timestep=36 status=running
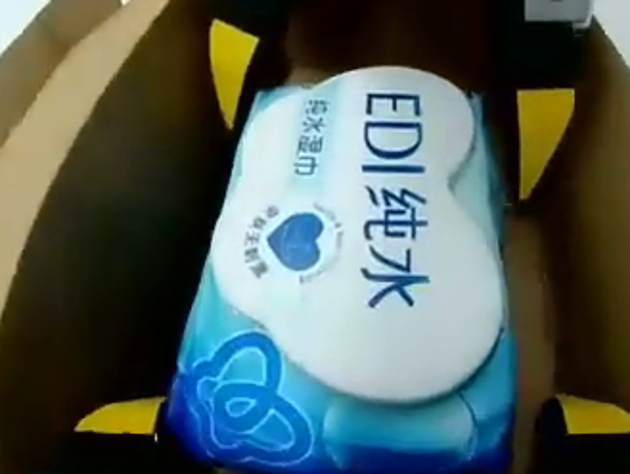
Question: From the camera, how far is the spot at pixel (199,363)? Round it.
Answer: approx. 4 inches

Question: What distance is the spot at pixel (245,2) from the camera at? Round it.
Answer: approx. 5 inches

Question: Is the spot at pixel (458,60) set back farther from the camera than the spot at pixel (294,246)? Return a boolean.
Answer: true

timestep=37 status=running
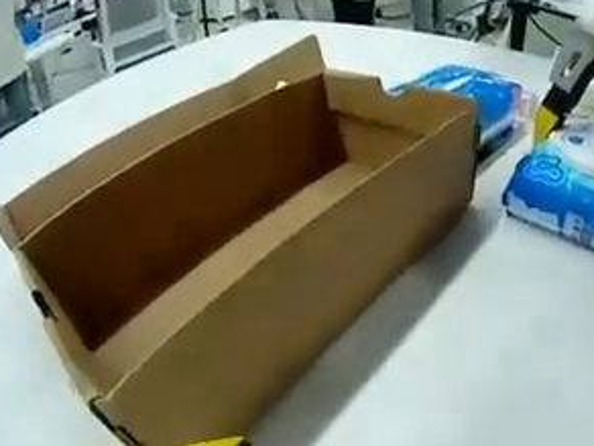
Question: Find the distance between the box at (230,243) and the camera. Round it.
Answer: approx. 13 inches

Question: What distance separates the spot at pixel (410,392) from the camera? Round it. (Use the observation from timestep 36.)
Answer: approx. 3 inches

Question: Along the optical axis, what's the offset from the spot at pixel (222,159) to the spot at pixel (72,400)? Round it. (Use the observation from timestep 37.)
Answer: approx. -3 inches

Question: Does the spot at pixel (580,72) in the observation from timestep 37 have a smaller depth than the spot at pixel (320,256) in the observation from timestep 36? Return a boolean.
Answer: false

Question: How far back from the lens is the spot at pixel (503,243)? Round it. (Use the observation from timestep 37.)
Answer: approx. 11 inches

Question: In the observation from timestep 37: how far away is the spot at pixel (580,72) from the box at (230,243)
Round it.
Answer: approx. 12 inches

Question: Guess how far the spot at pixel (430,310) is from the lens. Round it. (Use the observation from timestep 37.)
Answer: approx. 10 inches

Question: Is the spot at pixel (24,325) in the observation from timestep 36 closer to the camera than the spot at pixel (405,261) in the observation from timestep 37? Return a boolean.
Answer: true

